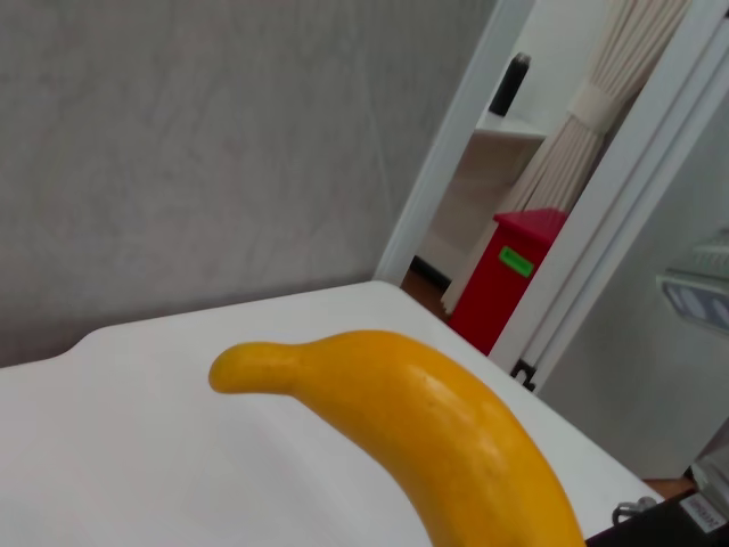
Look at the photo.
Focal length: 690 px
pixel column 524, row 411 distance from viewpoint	27 in
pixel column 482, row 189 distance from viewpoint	89 in
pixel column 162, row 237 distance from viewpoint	22 in
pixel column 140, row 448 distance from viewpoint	18 in
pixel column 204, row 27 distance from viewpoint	19 in
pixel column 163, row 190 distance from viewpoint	21 in
